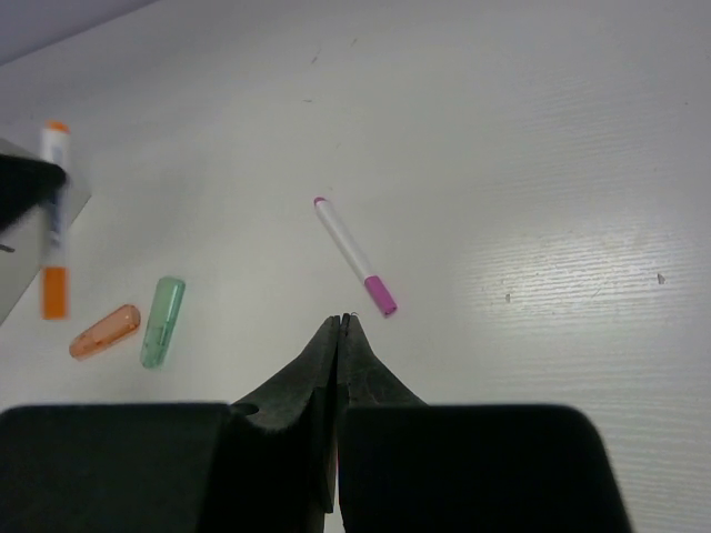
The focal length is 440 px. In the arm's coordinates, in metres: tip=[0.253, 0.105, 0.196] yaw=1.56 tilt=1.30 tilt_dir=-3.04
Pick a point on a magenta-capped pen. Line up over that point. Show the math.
Magenta-capped pen: pixel (327, 213)
Spot straight below the gripper: (450, 391)
Error right in the picture ≈ -0.089 m
Error up in the picture ≈ 0.151 m
Picture right, in the arm's axes = (cos(yaw), sin(yaw)) = (cos(1.56), sin(1.56)) = (0.011, 1.000)
Picture up, in the arm's axes = (-sin(yaw), cos(yaw)) = (-1.000, 0.011)
Move = error right × picture right + error up × picture up = -0.089 × (0.011, 1.000) + 0.151 × (-1.000, 0.011) = (-0.152, -0.087) m
Target = tip + move = (0.253, 0.105) + (-0.152, -0.087) = (0.101, 0.018) m
Distance to move = √((-0.152)² + (-0.087)²) = 0.175 m
Lined up to begin with (within 0.02 m)? 0.175 ≥ 0.02, so no
